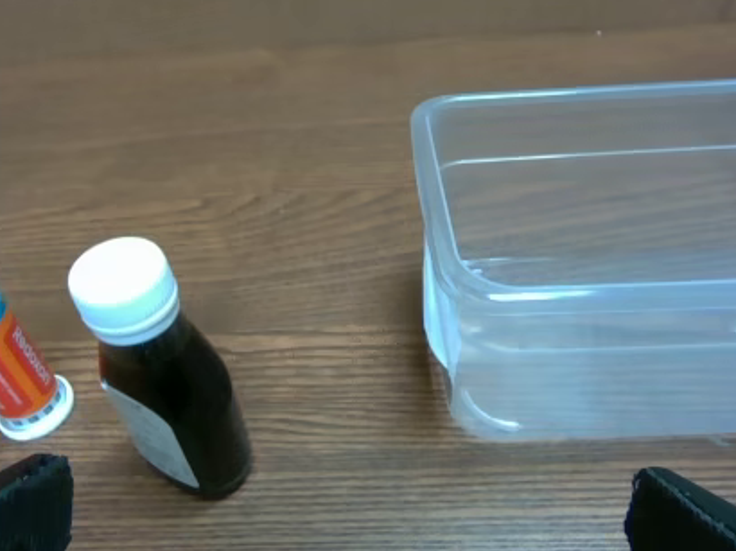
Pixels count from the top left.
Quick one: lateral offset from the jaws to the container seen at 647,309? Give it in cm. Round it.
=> Estimate: 10 cm right.
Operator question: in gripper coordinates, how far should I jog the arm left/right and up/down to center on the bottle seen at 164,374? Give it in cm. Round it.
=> Move the gripper 6 cm left and 4 cm down.
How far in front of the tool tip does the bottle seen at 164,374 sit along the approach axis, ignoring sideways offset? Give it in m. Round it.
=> Approximately 0.09 m.
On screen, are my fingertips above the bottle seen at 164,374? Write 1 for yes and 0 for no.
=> 0.
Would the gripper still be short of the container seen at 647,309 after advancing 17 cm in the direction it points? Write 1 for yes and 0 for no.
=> 0
